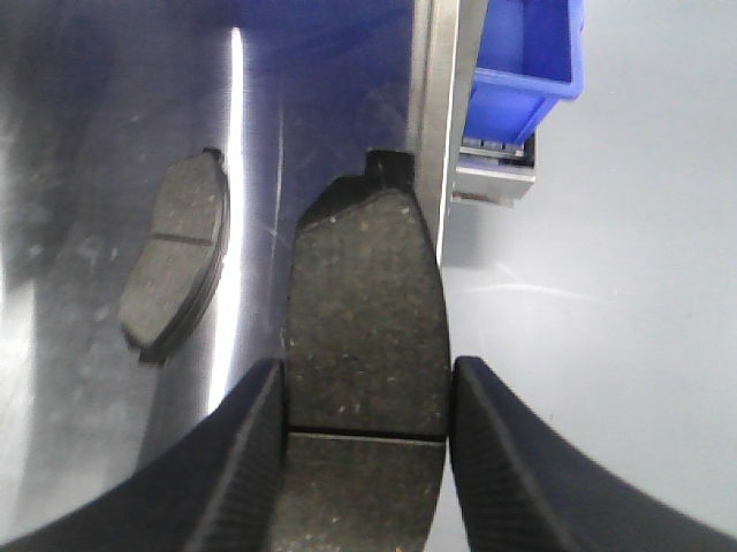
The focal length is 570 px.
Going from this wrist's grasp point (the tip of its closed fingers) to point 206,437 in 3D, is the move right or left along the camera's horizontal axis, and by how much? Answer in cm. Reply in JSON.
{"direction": "left", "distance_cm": 2.4}

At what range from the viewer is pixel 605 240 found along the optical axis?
1.136 metres

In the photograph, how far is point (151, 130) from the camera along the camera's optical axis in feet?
1.044

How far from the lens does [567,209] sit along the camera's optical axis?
118.9 cm

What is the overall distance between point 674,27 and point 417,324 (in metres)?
1.582

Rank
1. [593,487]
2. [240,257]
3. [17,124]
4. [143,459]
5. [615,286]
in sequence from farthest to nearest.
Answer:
[615,286] > [17,124] > [240,257] > [143,459] > [593,487]

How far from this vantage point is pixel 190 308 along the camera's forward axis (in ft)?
0.889

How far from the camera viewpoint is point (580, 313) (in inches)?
42.45

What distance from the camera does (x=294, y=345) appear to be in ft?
0.391

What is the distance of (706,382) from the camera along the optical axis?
1056mm

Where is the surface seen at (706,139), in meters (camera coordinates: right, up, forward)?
(0.767, 0.264, 1.300)

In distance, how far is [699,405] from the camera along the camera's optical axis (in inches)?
40.36

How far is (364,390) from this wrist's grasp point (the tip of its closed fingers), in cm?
0.2

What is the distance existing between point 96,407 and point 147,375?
0.026 meters

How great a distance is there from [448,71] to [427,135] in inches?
1.76

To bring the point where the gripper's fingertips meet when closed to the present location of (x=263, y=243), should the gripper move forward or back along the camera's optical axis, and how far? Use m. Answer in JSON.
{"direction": "forward", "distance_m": 0.170}

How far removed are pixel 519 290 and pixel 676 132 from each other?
1.871 ft

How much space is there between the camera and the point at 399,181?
130 mm

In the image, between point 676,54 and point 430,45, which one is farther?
point 676,54

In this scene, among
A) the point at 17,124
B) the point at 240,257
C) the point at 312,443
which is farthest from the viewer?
the point at 17,124

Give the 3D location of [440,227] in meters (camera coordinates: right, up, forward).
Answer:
(0.037, 0.015, 0.291)

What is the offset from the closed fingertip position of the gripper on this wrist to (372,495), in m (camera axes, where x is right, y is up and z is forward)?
(0.001, -0.020, 0.000)

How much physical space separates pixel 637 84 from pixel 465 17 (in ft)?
3.857

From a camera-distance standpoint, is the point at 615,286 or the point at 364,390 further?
the point at 615,286

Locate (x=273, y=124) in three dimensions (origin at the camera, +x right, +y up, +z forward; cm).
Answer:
(-5.2, 7.3, 31.8)

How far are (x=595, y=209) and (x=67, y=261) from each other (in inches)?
43.42

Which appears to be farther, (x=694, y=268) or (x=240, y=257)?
(x=694, y=268)
